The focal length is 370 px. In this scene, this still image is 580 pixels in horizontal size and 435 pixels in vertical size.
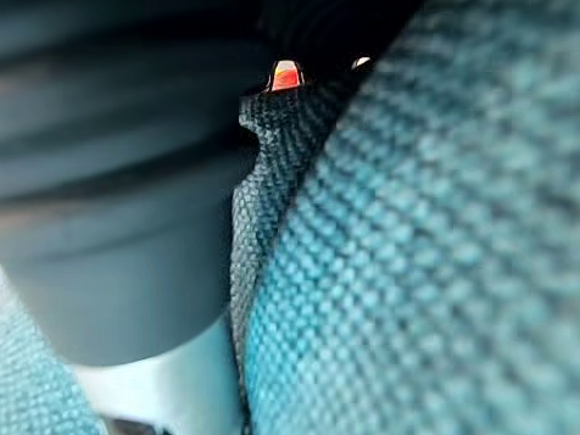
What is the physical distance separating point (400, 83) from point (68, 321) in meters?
0.07

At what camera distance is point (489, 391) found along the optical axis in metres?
0.05

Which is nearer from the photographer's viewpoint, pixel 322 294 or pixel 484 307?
pixel 484 307

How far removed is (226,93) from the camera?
0.06 meters

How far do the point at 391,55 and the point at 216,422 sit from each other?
0.286ft

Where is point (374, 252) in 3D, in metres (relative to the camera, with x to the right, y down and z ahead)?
(0.016, 0.007, 0.071)

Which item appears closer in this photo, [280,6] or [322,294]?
[280,6]

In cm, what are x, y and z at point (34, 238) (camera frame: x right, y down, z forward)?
(-3.8, 0.3, 5.5)

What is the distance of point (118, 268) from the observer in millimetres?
61

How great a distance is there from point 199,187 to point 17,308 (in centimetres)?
8.8

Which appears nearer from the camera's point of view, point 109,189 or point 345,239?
point 109,189

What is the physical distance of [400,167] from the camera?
66 millimetres

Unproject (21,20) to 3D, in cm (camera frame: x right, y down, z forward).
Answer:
(-2.9, -2.1, 3.9)

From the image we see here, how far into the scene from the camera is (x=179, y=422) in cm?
8.2

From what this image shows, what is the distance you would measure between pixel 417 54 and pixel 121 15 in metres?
0.05

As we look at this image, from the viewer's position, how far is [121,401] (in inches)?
2.98

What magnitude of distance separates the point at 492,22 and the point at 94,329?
80 mm

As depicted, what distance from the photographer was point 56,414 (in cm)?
8.7

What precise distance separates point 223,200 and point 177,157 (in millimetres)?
11

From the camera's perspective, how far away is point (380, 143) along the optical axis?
6.8 cm

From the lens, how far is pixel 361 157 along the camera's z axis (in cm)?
7.9
